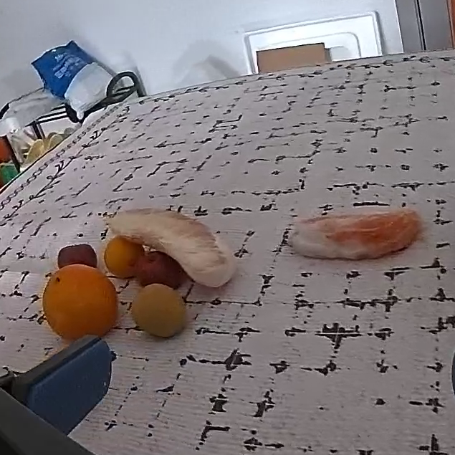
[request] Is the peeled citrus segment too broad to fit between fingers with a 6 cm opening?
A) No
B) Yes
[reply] A) No
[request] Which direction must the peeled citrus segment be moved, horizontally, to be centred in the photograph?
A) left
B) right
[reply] A) left
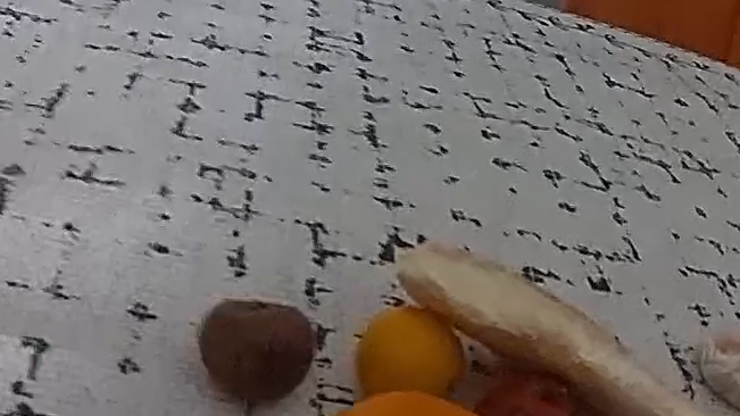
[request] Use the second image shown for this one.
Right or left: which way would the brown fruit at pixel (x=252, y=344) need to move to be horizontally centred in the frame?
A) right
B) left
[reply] A) right
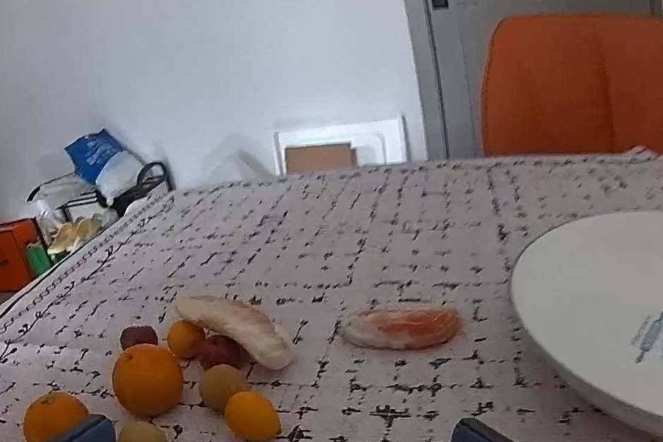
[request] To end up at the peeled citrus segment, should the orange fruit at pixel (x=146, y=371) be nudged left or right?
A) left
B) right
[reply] B) right
